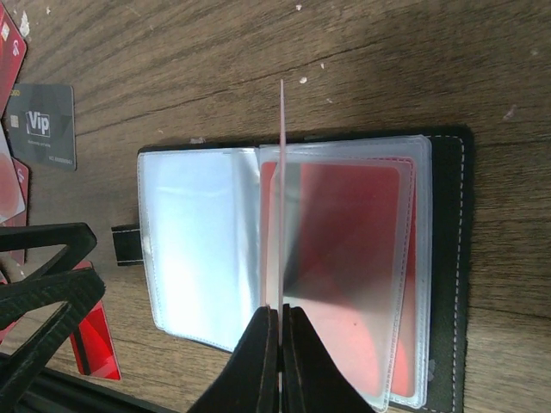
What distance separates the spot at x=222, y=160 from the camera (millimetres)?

143 mm, roughly.

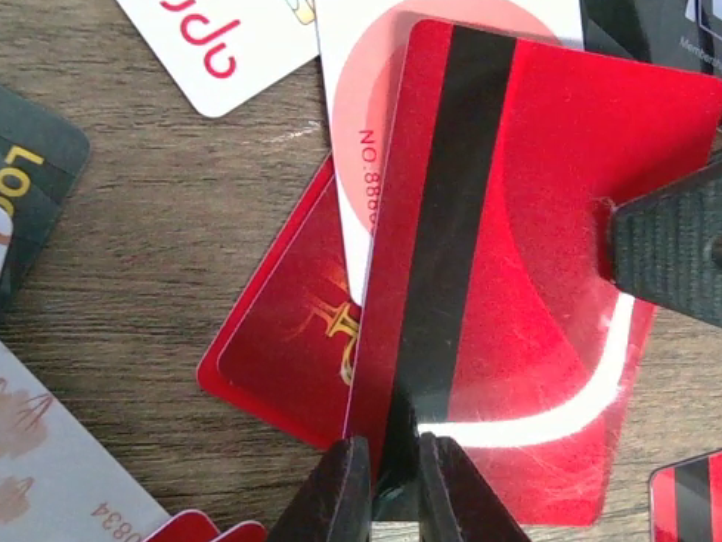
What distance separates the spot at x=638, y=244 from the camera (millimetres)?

94 mm, roughly.

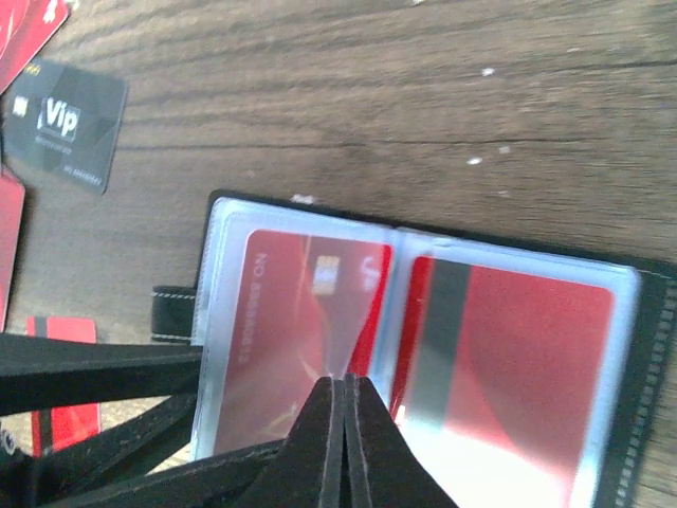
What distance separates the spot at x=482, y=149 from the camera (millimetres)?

128 mm, roughly.

